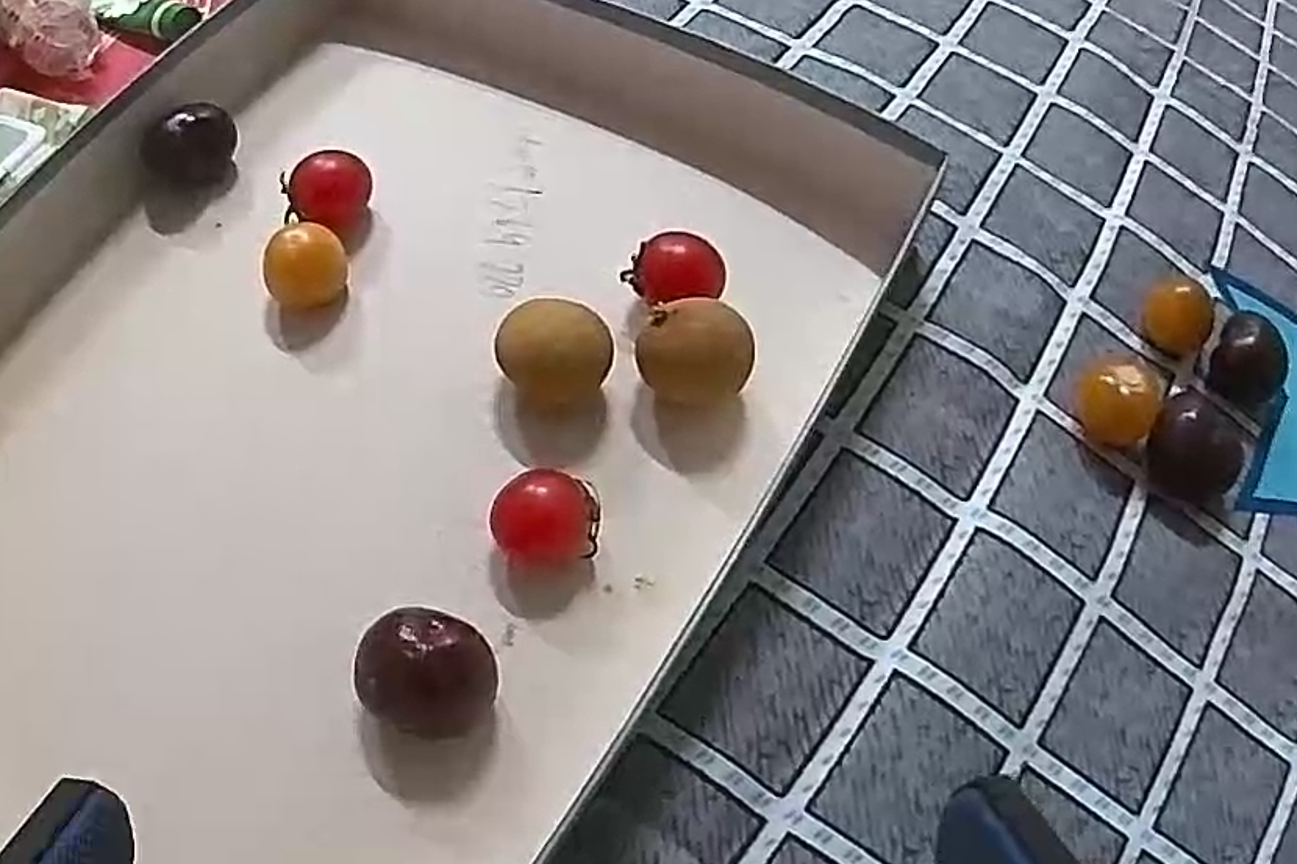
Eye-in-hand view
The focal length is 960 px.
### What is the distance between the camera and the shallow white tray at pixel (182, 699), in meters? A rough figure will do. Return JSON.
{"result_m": 0.20}

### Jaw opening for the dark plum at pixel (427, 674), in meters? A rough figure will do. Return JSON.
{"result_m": 0.03}

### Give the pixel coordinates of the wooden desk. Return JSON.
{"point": null}

